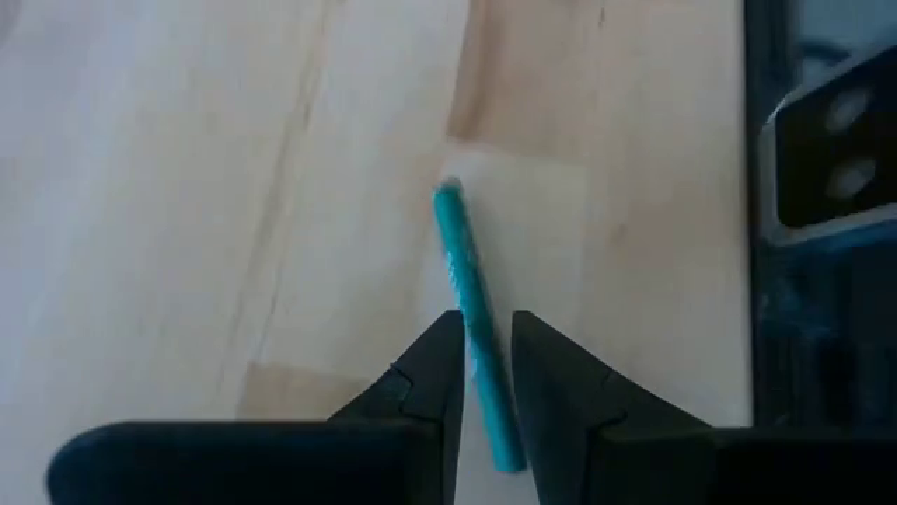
### For alignment with the teal-green marker at column 470, row 286, what lateral step should the arm take? (Unit: centimetres)
0.5 left

### Forward distance along the gripper's pointing direction, fingertips to the teal-green marker at column 470, row 286? (Unit: centimetres) Number only.
1.7

